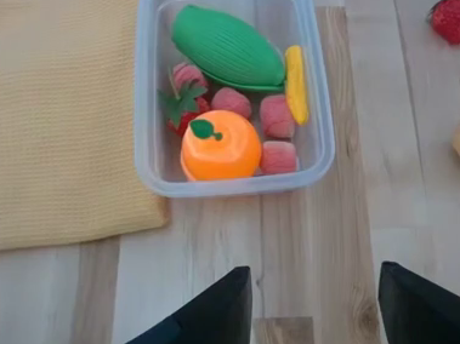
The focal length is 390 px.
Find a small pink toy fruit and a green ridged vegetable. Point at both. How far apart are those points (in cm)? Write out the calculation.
Small pink toy fruit: pixel (277, 118), depth: about 28.0 cm
Green ridged vegetable: pixel (220, 41), depth: about 27.6 cm
Offset across the image: about 6.7 cm
Depth offset = 28.0 - 27.6 = 0.4 cm
Straight-line distance = sqrt(offset across the image^2 + depth offset^2) = sqrt(6.7^2 + 0.4^2) = 6.7 cm
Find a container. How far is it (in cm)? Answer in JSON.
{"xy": [277, 11], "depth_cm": 33.6}
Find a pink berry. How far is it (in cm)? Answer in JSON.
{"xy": [279, 154], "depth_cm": 27.1}
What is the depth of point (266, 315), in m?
0.259
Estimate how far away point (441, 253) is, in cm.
27.4
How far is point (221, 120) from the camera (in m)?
0.251
